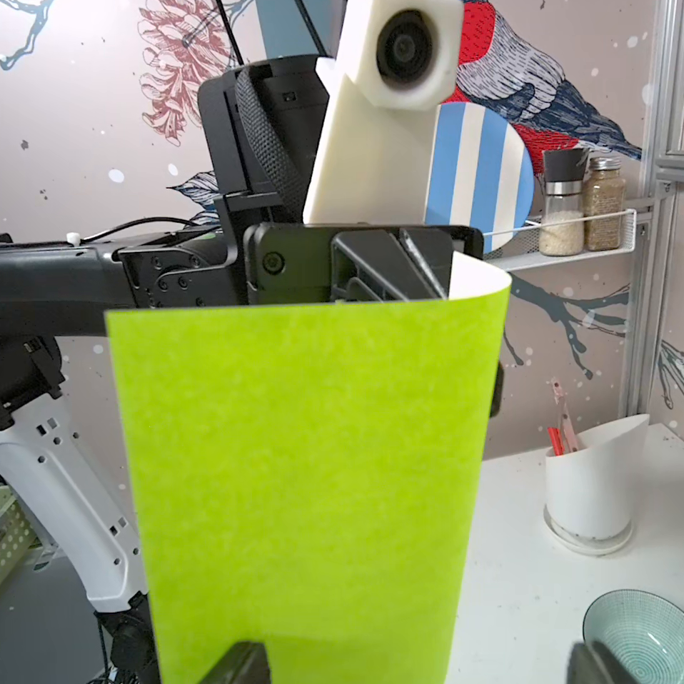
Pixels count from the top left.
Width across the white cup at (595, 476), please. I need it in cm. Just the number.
11.0
